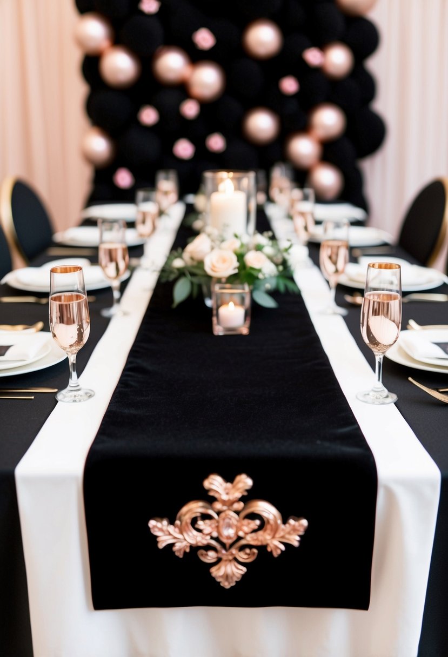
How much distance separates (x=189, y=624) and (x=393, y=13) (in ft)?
15.0

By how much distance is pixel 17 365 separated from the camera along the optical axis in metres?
1.22

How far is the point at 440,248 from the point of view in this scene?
8.21ft

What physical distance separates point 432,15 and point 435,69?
0.33m

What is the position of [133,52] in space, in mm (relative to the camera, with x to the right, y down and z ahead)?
(-515, -1565, 4016)

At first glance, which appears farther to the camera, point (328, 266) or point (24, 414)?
point (328, 266)

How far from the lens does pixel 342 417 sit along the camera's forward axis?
1.05 m

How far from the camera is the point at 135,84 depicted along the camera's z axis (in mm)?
4238

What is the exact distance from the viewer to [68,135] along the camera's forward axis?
4941 millimetres

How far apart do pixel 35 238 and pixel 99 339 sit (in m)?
1.53

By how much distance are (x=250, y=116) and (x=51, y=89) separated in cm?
157

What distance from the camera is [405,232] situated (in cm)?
290

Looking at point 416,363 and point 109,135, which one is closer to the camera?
point 416,363

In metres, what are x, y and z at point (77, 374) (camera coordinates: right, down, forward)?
(-0.26, 0.08, 1.24)

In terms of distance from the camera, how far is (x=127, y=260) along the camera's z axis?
1600 millimetres

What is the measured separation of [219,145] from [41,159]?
1446mm

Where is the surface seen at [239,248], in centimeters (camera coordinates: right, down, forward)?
(3, -17, 155)

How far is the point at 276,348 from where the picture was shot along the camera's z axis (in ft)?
4.54

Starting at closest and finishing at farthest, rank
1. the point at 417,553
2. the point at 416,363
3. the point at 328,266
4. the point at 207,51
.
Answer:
the point at 417,553
the point at 416,363
the point at 328,266
the point at 207,51

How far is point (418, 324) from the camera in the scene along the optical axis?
5.01 feet

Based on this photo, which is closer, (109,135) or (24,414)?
(24,414)

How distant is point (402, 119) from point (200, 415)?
431cm

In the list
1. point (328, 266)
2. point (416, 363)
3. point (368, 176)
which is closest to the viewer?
point (416, 363)
